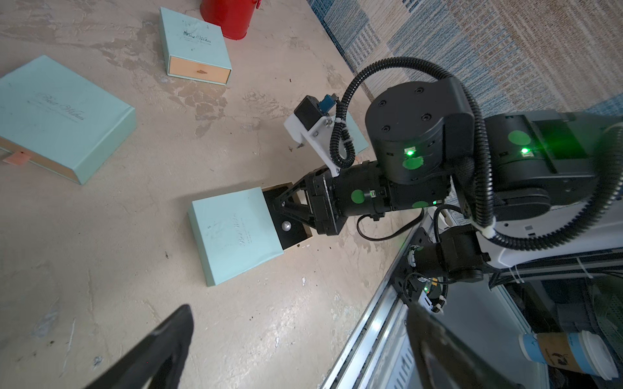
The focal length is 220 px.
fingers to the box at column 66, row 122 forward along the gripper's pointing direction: 147 millimetres.
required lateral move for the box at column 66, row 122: Left.
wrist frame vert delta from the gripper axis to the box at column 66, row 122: Up 48 millimetres.
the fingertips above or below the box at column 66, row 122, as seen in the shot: Below.
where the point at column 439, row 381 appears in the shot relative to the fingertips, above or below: Below.
